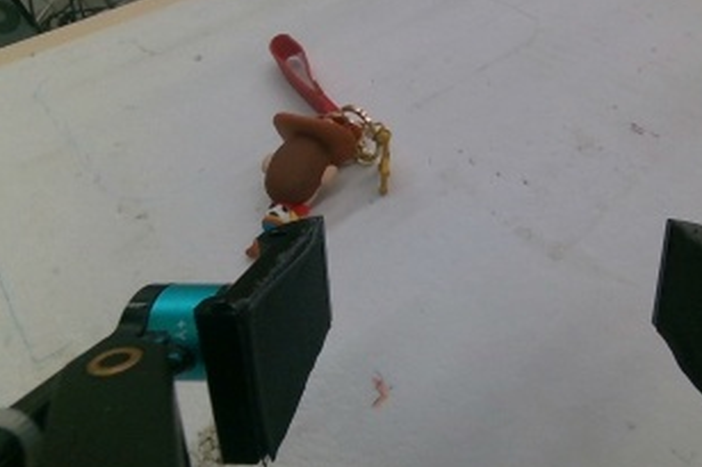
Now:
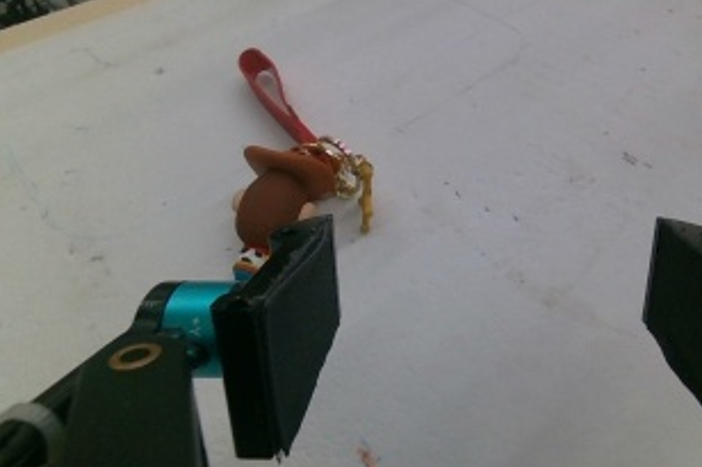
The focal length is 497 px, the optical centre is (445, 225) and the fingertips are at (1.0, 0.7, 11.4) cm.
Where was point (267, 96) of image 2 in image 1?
[296, 76]
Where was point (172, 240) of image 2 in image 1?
[207, 200]
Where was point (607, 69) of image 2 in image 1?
[618, 49]
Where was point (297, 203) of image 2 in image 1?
[320, 167]
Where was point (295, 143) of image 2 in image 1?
[320, 114]
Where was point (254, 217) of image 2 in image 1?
[280, 179]
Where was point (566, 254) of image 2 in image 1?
[572, 213]
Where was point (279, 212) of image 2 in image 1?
[304, 172]
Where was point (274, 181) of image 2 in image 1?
[300, 145]
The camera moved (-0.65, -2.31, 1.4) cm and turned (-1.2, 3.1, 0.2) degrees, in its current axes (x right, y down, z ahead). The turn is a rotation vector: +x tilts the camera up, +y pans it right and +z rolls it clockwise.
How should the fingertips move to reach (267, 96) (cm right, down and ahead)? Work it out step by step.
In image 1: (296, 76)
Lens distortion: small
Without the rotation = (296, 76) rotated by (1.2, -3.1, -0.2) degrees = (265, 62)
Disparity in y = 62 - 96 = -34 px
Pixels from centre = 62 - 225 = -163 px
Depth = (focal length · move down - pixels from centre · move ahead) / disparity = (497 · (-2.31) - (-163) · 1.4) / (-34) = (-1148.07 - (-228.2)) / (-34) = -919.87 / (-34) = 27.1 cm
Right of the camera = (x - centre x) · depth / focal length = (267 - 445) · 27.1 / 497 = -9.7 cm
Down from the camera = (y - centre y) · depth / focal length = (96 - 225) · 27.1 / 497 = -7.0 cm
From the fingertips = (right, down, depth) - fingertips = (-9.7, -7.0, 27.1) - (1.0, 0.7, 11.4) = (-10.7, -7.7, 15.7) cm
Would closing now pinch that exact spot? no
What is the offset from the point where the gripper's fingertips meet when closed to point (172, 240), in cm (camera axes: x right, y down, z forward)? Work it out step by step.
In image 1: (207, 200)
Lens distortion: small
Without the rotation = (207, 200) rotated by (1.2, -3.1, -0.2) degrees = (173, 190)
Disparity in y = 190 - 240 = -50 px
Pixels from centre = 190 - 225 = -35 px
Depth = (focal length · move down - pixels from centre · move ahead) / disparity = (497 · (-2.31) - (-35) · 1.4) / (-50) = (-1148.07 - (-49)) / (-50) = -1099.07 / (-50) = 22.0 cm
Right of the camera = (x - centre x) · depth / focal length = (172 - 445) · 22.0 / 497 = -12.1 cm
Down from the camera = (y - centre y) · depth / focal length = (240 - 225) · 22.0 / 497 = 0.7 cm
From the fingertips = (right, down, depth) - fingertips = (-12.1, 0.7, 22.0) - (1.0, 0.7, 11.4) = (-13.1, 0.0, 10.6) cm
Would closing now pinch that exact spot? no
